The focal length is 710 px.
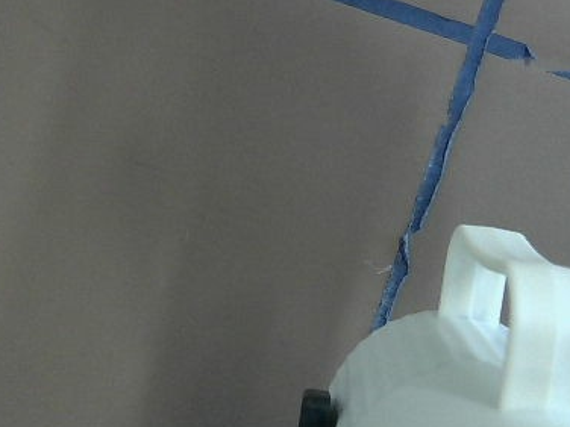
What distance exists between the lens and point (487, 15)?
341 mm

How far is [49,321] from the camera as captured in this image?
0.38 metres

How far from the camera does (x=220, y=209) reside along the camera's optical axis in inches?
14.33

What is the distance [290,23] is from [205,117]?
0.06m

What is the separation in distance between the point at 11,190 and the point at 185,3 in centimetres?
13.0

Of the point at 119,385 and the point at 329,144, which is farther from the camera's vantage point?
the point at 119,385

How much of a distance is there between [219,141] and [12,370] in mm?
160

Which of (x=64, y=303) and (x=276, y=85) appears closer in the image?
(x=276, y=85)

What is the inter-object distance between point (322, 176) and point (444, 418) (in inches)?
8.16

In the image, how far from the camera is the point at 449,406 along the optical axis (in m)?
0.17

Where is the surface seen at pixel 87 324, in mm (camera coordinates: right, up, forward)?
(-101, -57, 377)

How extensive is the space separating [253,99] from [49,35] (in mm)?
107

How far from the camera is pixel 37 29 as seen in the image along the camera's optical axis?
1.177ft

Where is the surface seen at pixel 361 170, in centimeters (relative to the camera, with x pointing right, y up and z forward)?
(3.9, 2.2, 35.6)

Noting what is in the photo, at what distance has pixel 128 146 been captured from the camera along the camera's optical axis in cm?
36.3

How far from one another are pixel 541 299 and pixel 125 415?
10.97 inches

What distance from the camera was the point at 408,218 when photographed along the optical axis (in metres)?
0.36

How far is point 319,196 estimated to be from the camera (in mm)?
359

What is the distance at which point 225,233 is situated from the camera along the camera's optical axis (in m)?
0.36

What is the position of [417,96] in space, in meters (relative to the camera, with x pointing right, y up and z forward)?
(0.067, 0.059, 0.349)
